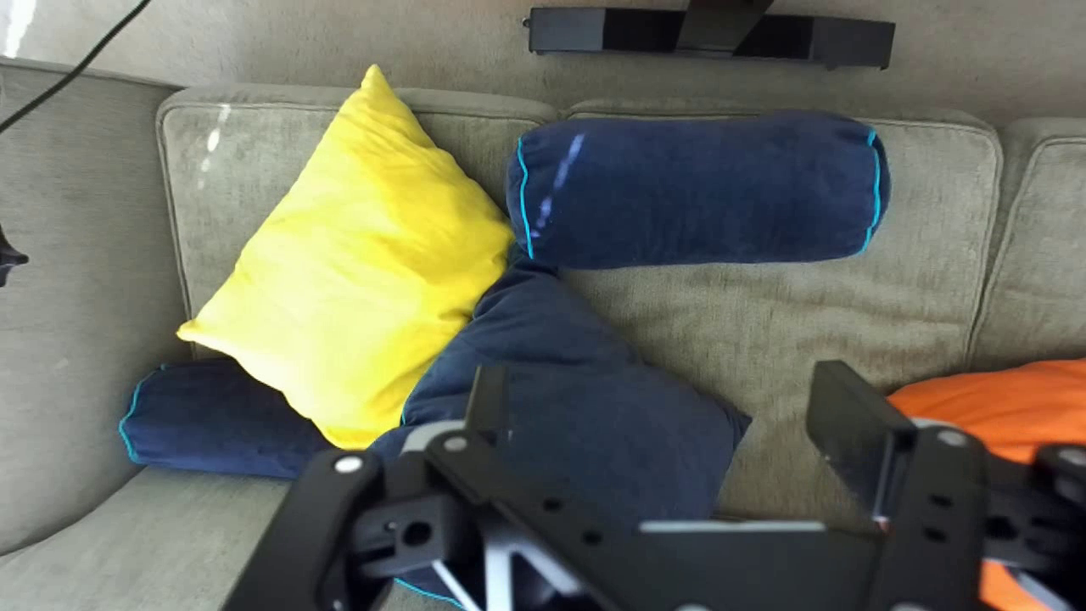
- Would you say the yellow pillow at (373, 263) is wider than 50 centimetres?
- Nope
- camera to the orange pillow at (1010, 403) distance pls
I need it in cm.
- 74.2 centimetres
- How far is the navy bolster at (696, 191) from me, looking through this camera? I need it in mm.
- 675 millimetres
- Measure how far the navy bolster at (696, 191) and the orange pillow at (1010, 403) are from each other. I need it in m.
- 0.463 metres
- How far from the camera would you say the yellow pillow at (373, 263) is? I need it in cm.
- 72.9 centimetres
